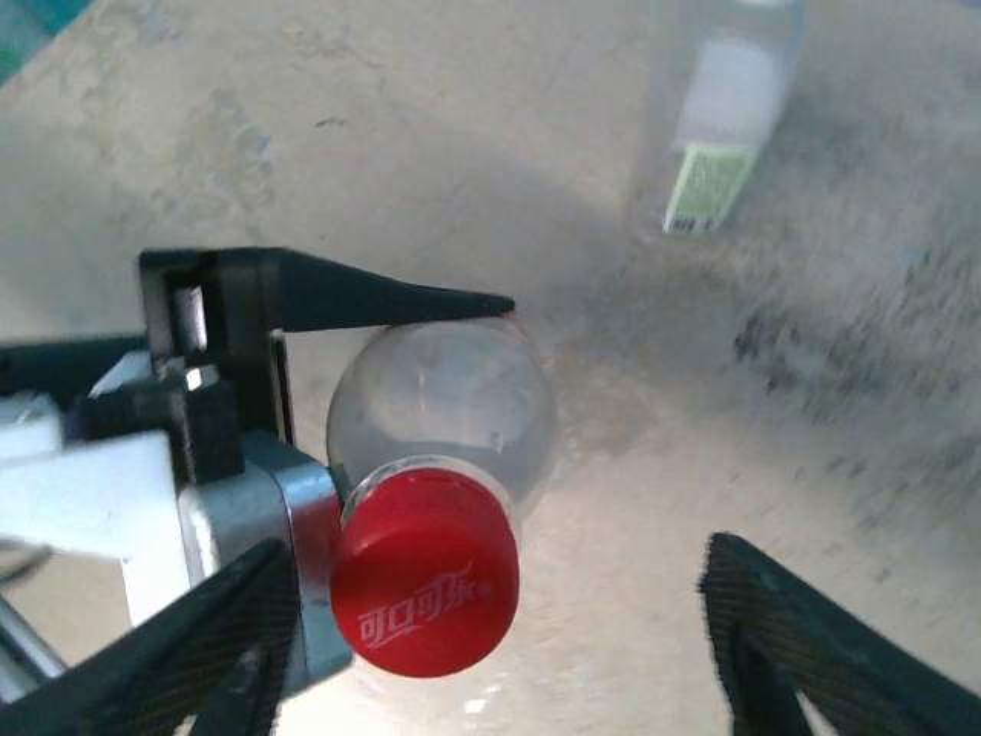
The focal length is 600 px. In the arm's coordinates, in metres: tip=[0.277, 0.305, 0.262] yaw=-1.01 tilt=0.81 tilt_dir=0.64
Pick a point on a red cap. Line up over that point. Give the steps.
Red cap: pixel (423, 578)
Spot straight below the gripper: (500, 569)
Gap right in the picture ≈ -0.011 m
Gap up in the picture ≈ -0.001 m
Picture right, in the arm's axes = (cos(yaw), sin(yaw)) = (cos(-1.01), sin(-1.01)) = (0.532, -0.847)
Picture up, in the arm's axes = (-sin(yaw), cos(yaw)) = (0.847, 0.532)
Move = gap right · picture right + gap up · picture up = -0.011 · (0.532, -0.847) + (-0.001) · (0.847, 0.532) = (-0.007, 0.009) m
New position = tip + move = (0.277, 0.305) + (-0.007, 0.009) = (0.270, 0.314) m
Distance to move = √((-0.007)² + 0.009²) = 0.011 m
Lined up to begin with (within 0.02 m)? 0.011 < 0.02, so yes
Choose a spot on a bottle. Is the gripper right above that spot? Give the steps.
Bottle: pixel (445, 417)
Spot straight below the gripper: (500, 569)
Gap right in the picture ≈ -0.018 m
Gap up in the picture ≈ 0.036 m
Picture right, in the arm's axes = (cos(yaw), sin(yaw)) = (cos(-1.01), sin(-1.01)) = (0.532, -0.847)
Picture up, in the arm's axes = (-sin(yaw), cos(yaw)) = (0.847, 0.532)
Move = gap right · picture right + gap up · picture up = -0.018 · (0.532, -0.847) + 0.036 · (0.847, 0.532) = (0.021, 0.034) m
New position = tip + move = (0.277, 0.305) + (0.021, 0.034) = (0.298, 0.339) m
Distance to move = √(0.021² + 0.034²) = 0.040 m
Lined up (within 0.02 m)? 0.040 ≥ 0.02, so no
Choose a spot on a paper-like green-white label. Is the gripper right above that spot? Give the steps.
Paper-like green-white label: pixel (713, 175)
Spot straight below the gripper: (500, 569)
Gap right in the picture ≈ 0.093 m
Gap up in the picture ≈ 0.181 m
Picture right, in the arm's axes = (cos(yaw), sin(yaw)) = (cos(-1.01), sin(-1.01)) = (0.532, -0.847)
Picture up, in the arm's axes = (-sin(yaw), cos(yaw)) = (0.847, 0.532)
Move = gap right · picture right + gap up · picture up = 0.093 · (0.532, -0.847) + 0.181 · (0.847, 0.532) = (0.203, 0.018) m
New position = tip + move = (0.277, 0.305) + (0.203, 0.018) = (0.480, 0.323) m
Distance to move = √(0.203² + 0.018²) = 0.204 m
Lined up (within 0.02 m)? 0.204 ≥ 0.02, so no
